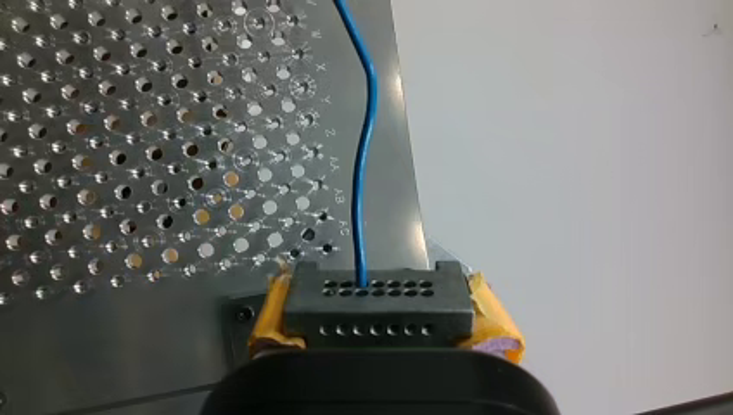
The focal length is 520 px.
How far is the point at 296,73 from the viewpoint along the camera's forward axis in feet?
1.037

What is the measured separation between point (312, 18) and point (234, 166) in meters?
0.103

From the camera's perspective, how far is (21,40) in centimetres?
29.2

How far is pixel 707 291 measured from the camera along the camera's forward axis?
38.3 cm

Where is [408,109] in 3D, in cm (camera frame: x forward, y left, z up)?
(33.5, -2.6, 7.2)

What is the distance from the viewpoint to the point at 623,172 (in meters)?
0.364

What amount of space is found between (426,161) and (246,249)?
0.417 ft

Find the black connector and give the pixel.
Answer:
[377, 305]

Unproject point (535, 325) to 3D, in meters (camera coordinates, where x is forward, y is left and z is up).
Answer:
(0.364, -0.116, -0.072)

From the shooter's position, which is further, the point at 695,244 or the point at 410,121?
the point at 695,244

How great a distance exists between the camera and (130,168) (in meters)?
0.300

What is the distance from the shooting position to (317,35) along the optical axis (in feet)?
1.046

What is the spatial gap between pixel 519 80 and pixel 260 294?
0.219 meters

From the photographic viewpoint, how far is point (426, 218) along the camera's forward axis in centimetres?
34.4

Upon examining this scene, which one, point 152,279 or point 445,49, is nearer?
point 152,279

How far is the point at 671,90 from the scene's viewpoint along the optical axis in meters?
0.368

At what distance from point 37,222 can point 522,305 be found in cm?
30.6

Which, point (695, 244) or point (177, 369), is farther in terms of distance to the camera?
point (695, 244)

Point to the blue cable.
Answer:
(360, 177)
